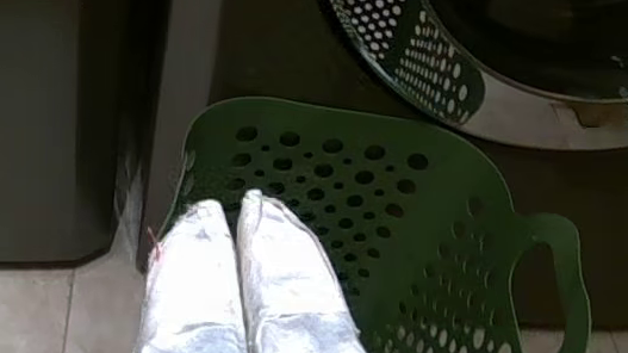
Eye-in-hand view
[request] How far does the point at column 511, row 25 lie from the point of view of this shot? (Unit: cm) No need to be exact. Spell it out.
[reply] Sixty-seven centimetres
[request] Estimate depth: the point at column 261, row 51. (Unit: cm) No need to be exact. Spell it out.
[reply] Sixty-six centimetres
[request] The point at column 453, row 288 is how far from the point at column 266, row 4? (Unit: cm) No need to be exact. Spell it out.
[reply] Thirty centimetres
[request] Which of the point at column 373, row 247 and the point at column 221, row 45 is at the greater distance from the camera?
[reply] The point at column 373, row 247
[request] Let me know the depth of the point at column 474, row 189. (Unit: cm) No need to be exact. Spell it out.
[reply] Seventy-one centimetres
